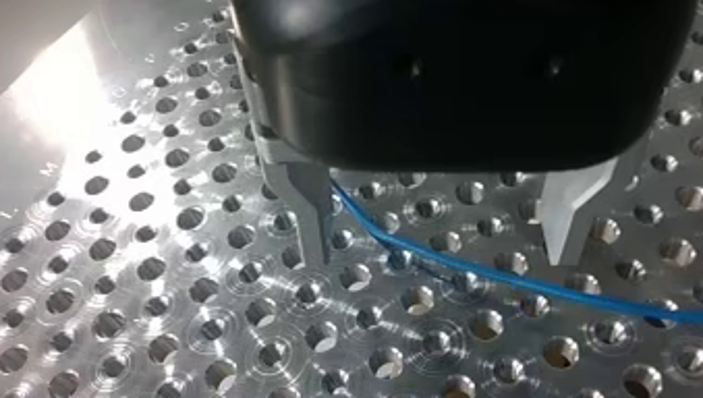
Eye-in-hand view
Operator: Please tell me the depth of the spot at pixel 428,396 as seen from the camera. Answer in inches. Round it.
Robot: 6 inches from the camera.
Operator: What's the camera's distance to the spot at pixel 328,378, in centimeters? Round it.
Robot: The camera is 17 centimeters from the spot at pixel 328,378.
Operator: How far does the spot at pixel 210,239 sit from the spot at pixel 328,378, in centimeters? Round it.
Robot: About 6 centimeters, straight-line.
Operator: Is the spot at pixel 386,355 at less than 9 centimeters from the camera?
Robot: No
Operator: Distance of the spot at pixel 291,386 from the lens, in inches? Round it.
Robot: Roughly 7 inches from the viewpoint.
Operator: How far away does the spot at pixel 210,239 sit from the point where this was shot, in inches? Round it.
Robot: It's roughly 8 inches from the lens.
